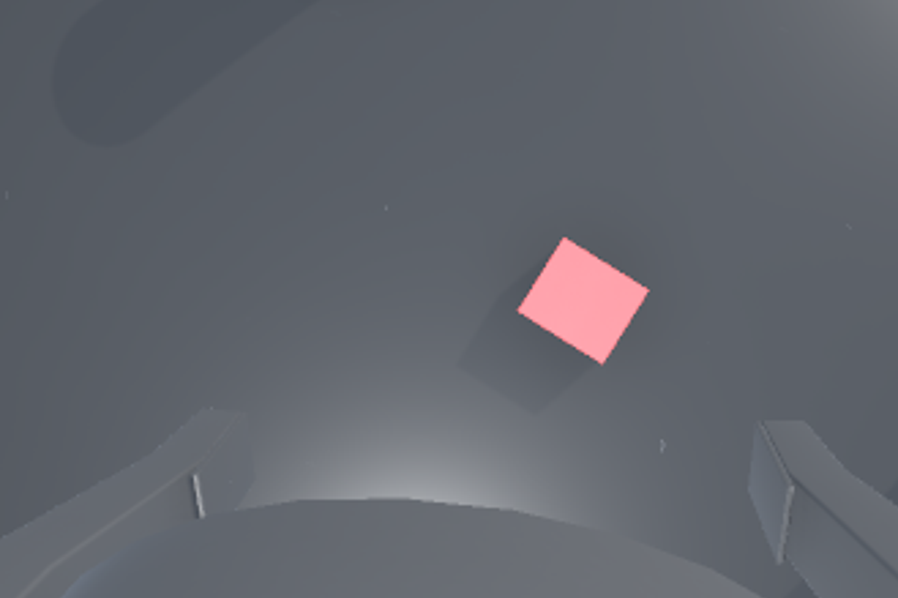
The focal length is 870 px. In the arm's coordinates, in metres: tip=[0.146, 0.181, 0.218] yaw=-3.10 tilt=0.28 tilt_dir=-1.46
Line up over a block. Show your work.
Block: pixel (582, 301)
Going straight down, the gripper lands at: (545, 345)
Gap right in the picture ~ 0.018 m
Gap up in the picture ~ 0.022 m
Picture right, in the arm's axes = (cos(yaw), sin(yaw)) = (cos(-3.10), sin(-3.10)) = (-0.999, -0.042)
Picture up, in the arm's axes = (-sin(yaw), cos(yaw)) = (0.042, -0.999)
Move = gap right * picture right + gap up * picture up = 0.018 * (-0.999, -0.042) + 0.022 * (0.042, -0.999) = (-0.017, -0.023) m
Goal = tip + move = (0.146, 0.181) + (-0.017, -0.023) = (0.129, 0.158) m
Distance to move = sqrt((-0.017)**2 + (-0.023)**2) = 0.029 m
Lined up before moving (within 0.02 m)? 0.029 >= 0.02, so no
